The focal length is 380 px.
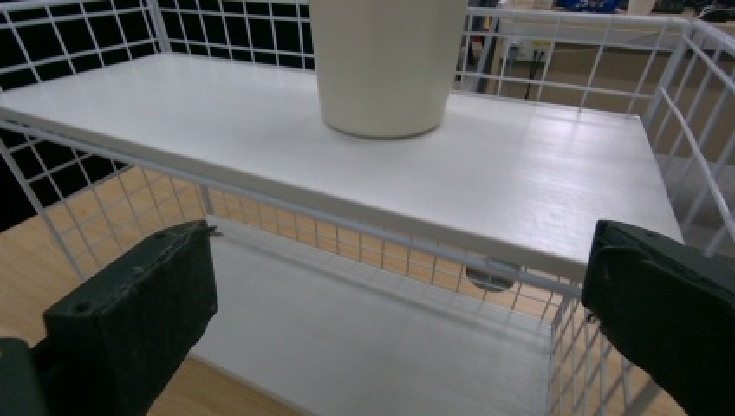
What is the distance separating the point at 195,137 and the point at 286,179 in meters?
0.070

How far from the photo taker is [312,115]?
21.8 centimetres

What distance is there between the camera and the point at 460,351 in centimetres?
30.1

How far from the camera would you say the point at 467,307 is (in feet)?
1.104

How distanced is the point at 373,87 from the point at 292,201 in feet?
0.212

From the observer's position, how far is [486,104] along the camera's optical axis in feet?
0.762

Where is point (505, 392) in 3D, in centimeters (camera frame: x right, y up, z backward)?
(10.1, -13.5, -27.3)

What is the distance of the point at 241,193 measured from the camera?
0.547ft

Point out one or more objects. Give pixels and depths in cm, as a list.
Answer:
- white shelf (520, 174): 16.1 cm

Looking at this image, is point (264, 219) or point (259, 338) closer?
point (259, 338)

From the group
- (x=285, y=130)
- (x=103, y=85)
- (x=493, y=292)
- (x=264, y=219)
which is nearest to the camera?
(x=285, y=130)

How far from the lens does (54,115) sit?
0.219 meters

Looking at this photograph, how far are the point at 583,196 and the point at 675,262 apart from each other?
0.085 m

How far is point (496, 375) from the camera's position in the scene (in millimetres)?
285

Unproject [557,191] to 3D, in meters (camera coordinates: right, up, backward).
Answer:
(0.076, 0.006, -0.149)

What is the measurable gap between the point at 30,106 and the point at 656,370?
0.323 metres

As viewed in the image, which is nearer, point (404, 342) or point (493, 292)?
point (404, 342)

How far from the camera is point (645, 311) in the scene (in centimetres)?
7.2
